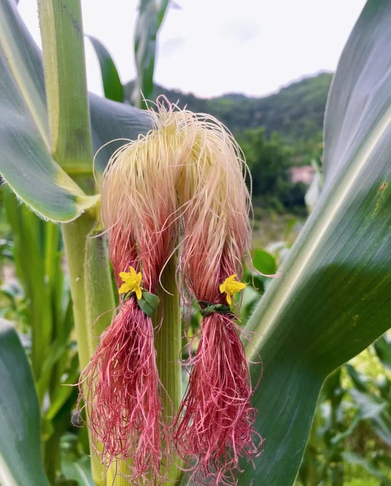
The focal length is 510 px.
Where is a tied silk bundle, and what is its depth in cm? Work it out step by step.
Position in the image: (131, 329)
Endpoints: (129, 478), (161, 119)
Apparent size = √((161 - 129)² + (478 - 119)²) = 360 px
True size ≈ 18.8 cm
Depth = focal length × true size / apparent size = 510 × 18.8 / 360 = 26.6 cm
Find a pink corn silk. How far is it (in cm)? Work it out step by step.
Position in the image: (127, 392)
Endpoints: (122, 304), (133, 479)
Apparent size = √((133 - 122)² + (479 - 304)²) = 175 px
True size ≈ 9.1 cm
Depth = focal length × true size / apparent size = 510 × 9.1 / 175 = 26.5 cm
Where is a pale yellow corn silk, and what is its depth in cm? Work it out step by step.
Position in the image: (182, 181)
Endpoints: (119, 149), (247, 214)
Apparent size = √((247 - 119)² + (214 - 149)²) = 144 px
True size ≈ 7.5 cm
Depth = focal length × true size / apparent size = 510 × 7.5 / 144 = 26.6 cm
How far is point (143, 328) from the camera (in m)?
0.260
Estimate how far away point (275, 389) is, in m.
0.306
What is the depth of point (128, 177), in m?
0.266
